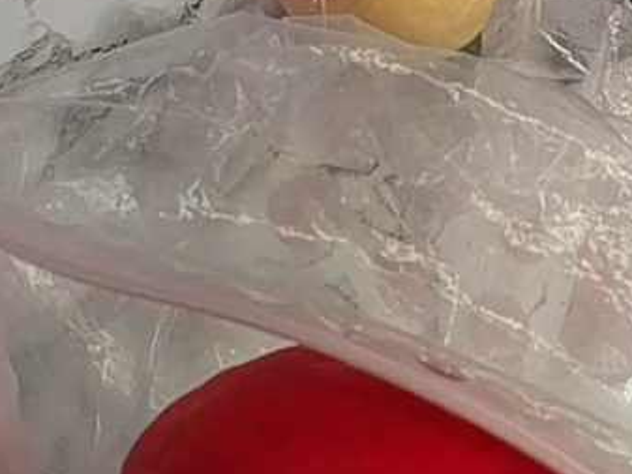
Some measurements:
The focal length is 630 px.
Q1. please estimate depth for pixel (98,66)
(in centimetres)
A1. 18.9 centimetres

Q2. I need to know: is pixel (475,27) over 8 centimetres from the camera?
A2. yep

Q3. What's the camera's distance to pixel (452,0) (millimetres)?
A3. 180 millimetres

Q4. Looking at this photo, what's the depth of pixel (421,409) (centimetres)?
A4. 7.3 centimetres

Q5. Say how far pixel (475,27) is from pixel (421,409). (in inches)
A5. 6.0 inches

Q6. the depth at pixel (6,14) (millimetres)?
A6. 190 millimetres

